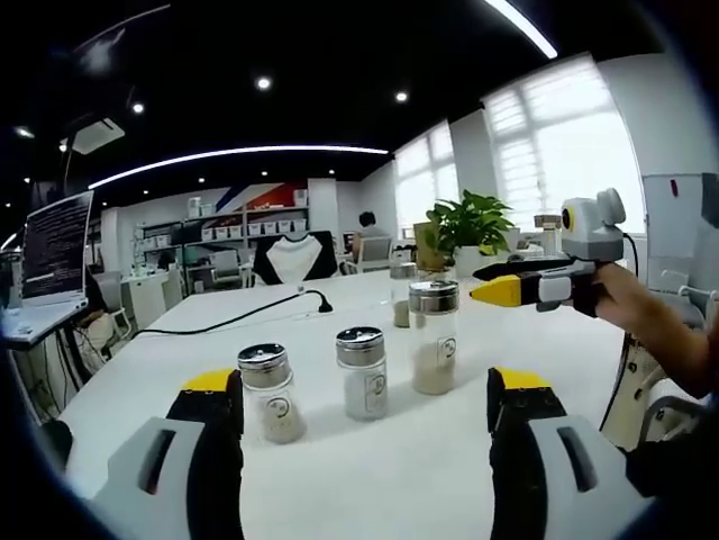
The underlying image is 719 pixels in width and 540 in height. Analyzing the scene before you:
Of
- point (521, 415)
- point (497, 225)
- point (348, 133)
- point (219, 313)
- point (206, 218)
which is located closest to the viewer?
point (521, 415)

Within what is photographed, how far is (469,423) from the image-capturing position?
0.17m

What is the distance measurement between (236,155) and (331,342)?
4810 mm

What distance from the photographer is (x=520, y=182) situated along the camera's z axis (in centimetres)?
201.5

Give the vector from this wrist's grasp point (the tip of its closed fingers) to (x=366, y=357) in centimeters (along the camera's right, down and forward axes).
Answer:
(0.2, 2.6, 6.8)

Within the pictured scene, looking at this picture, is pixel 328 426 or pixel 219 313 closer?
pixel 328 426

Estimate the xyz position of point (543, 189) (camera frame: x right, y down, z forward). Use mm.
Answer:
(1760, -783, 1781)

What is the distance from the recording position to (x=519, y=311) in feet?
1.49

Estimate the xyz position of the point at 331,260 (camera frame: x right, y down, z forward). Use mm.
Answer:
(-187, -41, 1250)

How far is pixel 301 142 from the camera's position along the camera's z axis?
3819 millimetres

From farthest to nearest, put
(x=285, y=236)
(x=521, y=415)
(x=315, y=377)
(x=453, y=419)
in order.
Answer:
(x=285, y=236) > (x=315, y=377) > (x=453, y=419) > (x=521, y=415)

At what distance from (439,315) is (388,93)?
342.3 centimetres

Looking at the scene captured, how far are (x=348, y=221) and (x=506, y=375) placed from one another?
551.6cm

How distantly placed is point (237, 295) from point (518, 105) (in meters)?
3.03

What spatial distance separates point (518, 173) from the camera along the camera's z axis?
2.01m

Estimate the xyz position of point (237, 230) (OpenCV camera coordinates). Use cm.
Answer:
(-273.7, -80.3, 442.0)

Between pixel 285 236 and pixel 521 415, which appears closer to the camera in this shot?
pixel 521 415

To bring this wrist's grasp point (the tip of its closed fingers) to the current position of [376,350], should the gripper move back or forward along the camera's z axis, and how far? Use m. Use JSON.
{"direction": "forward", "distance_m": 0.073}

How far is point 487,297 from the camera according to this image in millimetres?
194

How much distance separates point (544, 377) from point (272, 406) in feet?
0.98

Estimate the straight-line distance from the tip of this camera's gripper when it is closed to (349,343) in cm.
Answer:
7.1

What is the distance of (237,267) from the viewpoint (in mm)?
3999

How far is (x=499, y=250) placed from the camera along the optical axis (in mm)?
1002

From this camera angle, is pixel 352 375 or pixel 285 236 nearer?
pixel 352 375

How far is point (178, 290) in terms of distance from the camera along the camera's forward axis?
119.49 inches

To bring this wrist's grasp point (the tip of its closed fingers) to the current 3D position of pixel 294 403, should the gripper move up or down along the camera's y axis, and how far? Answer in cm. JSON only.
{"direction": "down", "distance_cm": 6.6}

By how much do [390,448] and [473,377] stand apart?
0.15m
